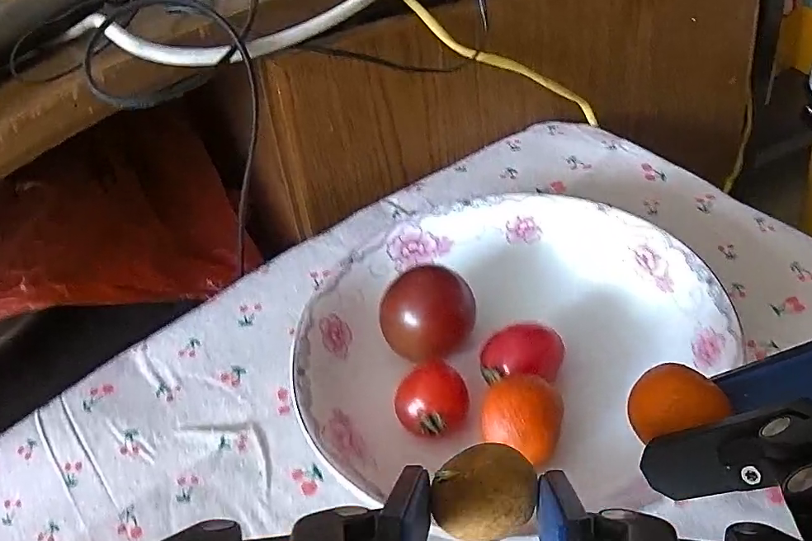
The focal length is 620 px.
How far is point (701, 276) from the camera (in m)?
0.260
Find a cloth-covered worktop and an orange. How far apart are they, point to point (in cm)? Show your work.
Cloth-covered worktop: at (167, 395), depth ≈ 25.9 cm
Orange: at (522, 417), depth ≈ 21.0 cm
Gap across the image ≈ 16.0 cm
Depth gap = 25.9 - 21.0 = 4.9 cm
Distance = √(gap across the image² + depth gap²) = √(16.0² + 4.9²) = 16.7 cm
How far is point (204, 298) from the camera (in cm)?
34.3
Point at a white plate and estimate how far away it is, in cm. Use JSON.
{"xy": [654, 262], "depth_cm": 27.9}
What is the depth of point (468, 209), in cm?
30.4
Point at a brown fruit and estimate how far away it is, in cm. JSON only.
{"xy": [483, 494], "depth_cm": 15.0}
